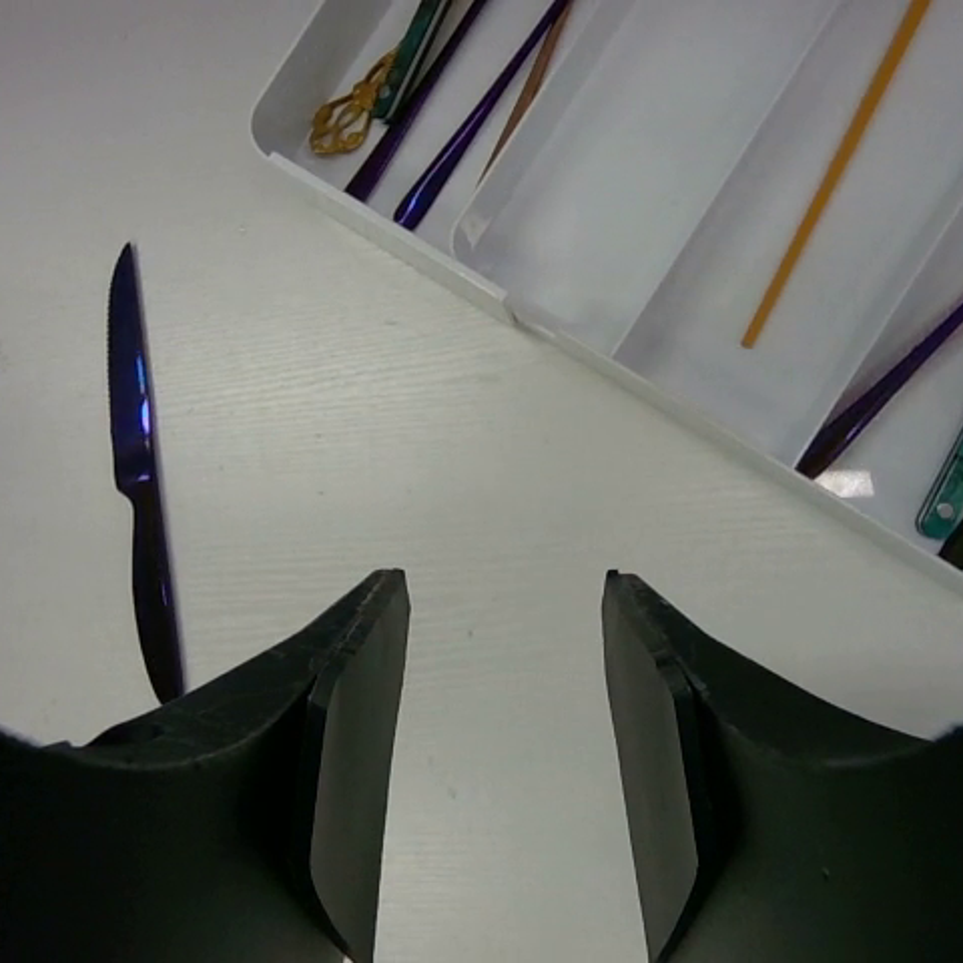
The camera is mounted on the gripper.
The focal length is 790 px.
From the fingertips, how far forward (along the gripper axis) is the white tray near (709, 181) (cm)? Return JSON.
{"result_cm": 23.1}
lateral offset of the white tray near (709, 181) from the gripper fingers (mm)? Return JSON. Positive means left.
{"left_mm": -86}
